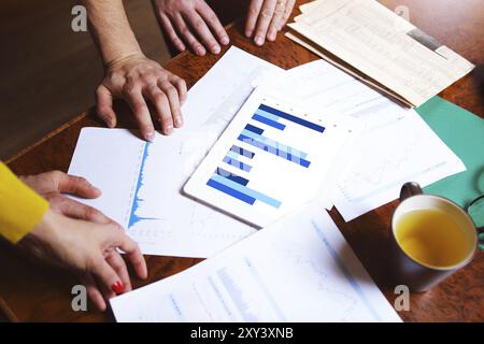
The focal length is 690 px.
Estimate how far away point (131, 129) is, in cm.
78.4
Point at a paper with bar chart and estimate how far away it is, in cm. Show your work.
Position in the image: (268, 284)
Edges: (111, 301), (365, 271)
Apparent size = √((365 − 111)² + (301 − 271)²) = 256 px
True size ≈ 25.0 cm
Depth = focal length × true size / apparent size = 690 × 25.0 / 256 = 67.4 cm
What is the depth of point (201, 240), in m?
0.698
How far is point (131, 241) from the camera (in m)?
0.679
